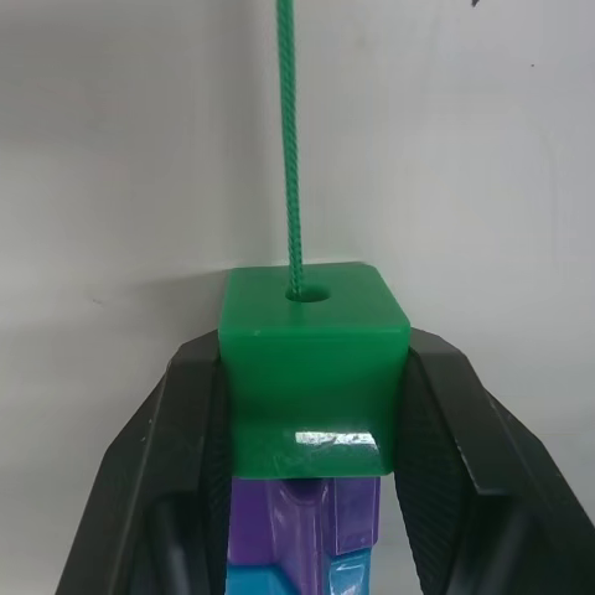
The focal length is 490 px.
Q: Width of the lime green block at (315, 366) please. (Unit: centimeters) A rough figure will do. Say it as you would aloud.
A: three centimetres
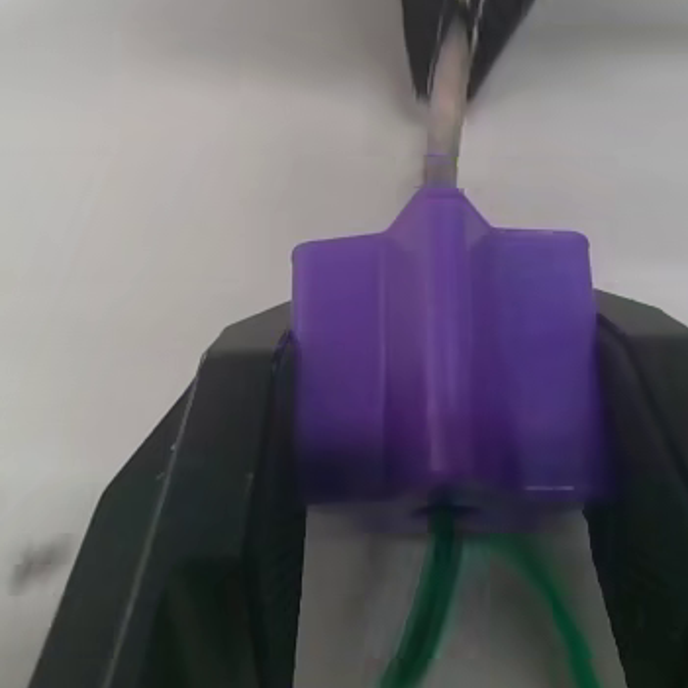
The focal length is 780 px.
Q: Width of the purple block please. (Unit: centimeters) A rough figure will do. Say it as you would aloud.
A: three centimetres
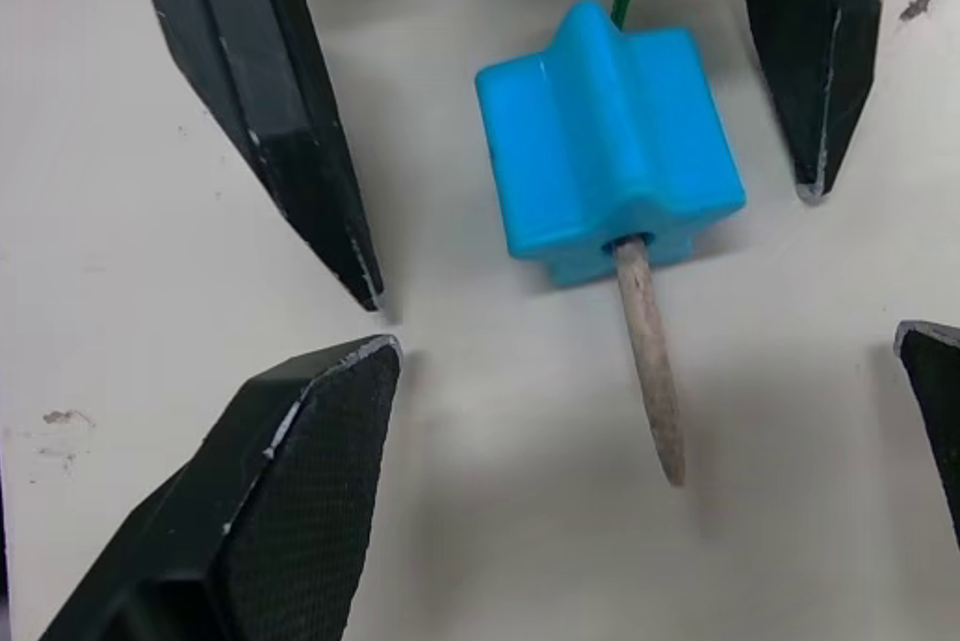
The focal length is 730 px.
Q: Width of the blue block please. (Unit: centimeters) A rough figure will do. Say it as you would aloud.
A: three centimetres
